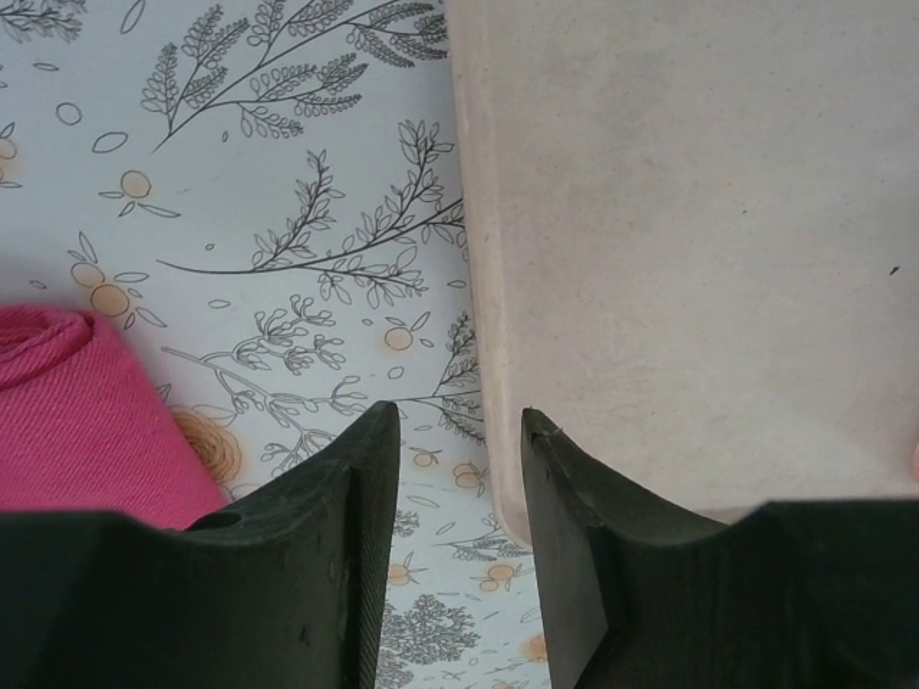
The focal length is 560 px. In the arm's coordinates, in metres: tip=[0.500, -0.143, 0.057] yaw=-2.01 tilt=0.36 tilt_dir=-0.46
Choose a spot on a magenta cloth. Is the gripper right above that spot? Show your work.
Magenta cloth: at (91, 438)
Going straight down, the gripper lands at: (458, 339)
Offset right in the image: about -0.116 m
Offset up in the image: about -0.021 m
Image right, in the arm's axes = (cos(yaw), sin(yaw)) = (cos(-2.01), sin(-2.01)) = (-0.425, -0.905)
Image up, in the arm's axes = (-sin(yaw), cos(yaw)) = (0.905, -0.425)
Move = offset right * image right + offset up * image up = -0.116 * (-0.425, -0.905) + (-0.021) * (0.905, -0.425) = (0.030, 0.114) m
New position = tip + move = (0.500, -0.143) + (0.030, 0.114) = (0.530, -0.029) m
Distance to move = sqrt(0.030^2 + 0.114^2) = 0.118 m
Lined up (within 0.02 m)? 0.118 >= 0.02, so no
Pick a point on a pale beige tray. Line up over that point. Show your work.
Pale beige tray: at (691, 171)
Going straight down, the gripper lands at: (458, 339)
Offset right in the image: about 0.064 m
Offset up in the image: about 0.054 m
Image right, in the arm's axes = (cos(yaw), sin(yaw)) = (cos(-2.01), sin(-2.01)) = (-0.425, -0.905)
Image up, in the arm's axes = (-sin(yaw), cos(yaw)) = (0.905, -0.425)
Move = offset right * image right + offset up * image up = 0.064 * (-0.425, -0.905) + 0.054 * (0.905, -0.425) = (0.022, -0.081) m
New position = tip + move = (0.500, -0.143) + (0.022, -0.081) = (0.522, -0.224) m
Distance to move = sqrt(0.022^2 + (-0.081)^2) = 0.084 m
Lined up before the move (within 0.02 m)? 0.084 >= 0.02, so no
